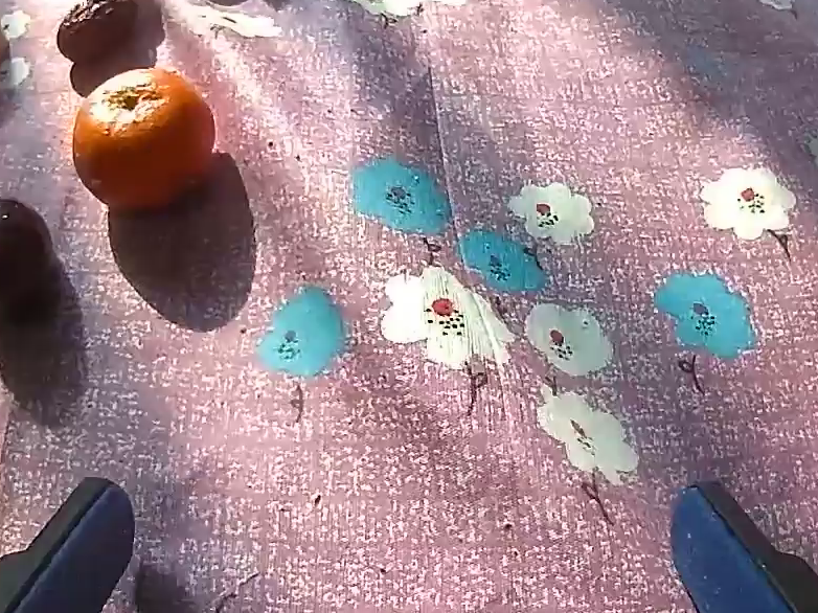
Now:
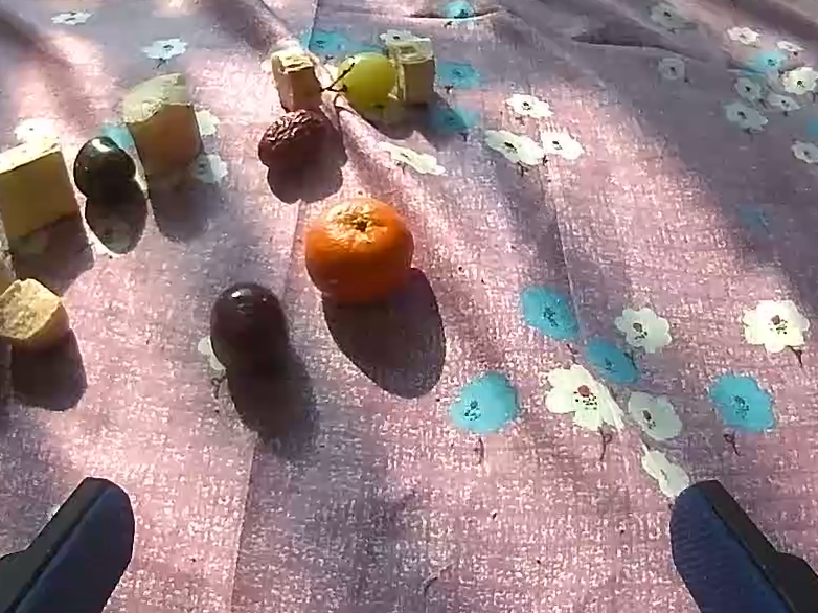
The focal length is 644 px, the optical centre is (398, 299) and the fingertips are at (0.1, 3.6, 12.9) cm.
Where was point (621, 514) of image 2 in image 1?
[505, 499]
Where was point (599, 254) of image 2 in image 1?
[489, 116]
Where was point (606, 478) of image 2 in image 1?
[477, 444]
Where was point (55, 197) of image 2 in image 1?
out of view
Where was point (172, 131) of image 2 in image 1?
out of view
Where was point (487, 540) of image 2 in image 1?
[308, 538]
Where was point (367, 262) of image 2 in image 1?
[136, 150]
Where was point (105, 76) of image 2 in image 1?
out of view
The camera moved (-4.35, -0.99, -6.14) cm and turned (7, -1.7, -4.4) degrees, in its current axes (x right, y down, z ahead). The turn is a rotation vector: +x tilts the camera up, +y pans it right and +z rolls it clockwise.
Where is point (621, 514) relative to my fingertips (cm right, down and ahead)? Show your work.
Match in image 1: (505, 499)
Lens distortion: too large to triangulate
Depth by eye ≈ 16.6 cm
Right of the camera ≈ 6.3 cm
Down from the camera ≈ 6.0 cm
From the fingertips = (right, down, depth) - fingertips = (6.3, 6.0, 16.6) - (0.1, 3.6, 12.9) = (6.2, 2.4, 3.7) cm
Would closing now pinch that exact spot? no
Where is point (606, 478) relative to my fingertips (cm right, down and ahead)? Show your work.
Match in image 1: (477, 444)
Lens distortion: too large to triangulate
Depth by eye ≈ 17.0 cm
Right of the camera ≈ 5.9 cm
Down from the camera ≈ 5.1 cm
From the fingertips = (right, down, depth) - fingertips = (5.9, 5.1, 17.0) - (0.1, 3.6, 12.9) = (5.8, 1.5, 4.1) cm
Would closing now pinch that exact spot? no
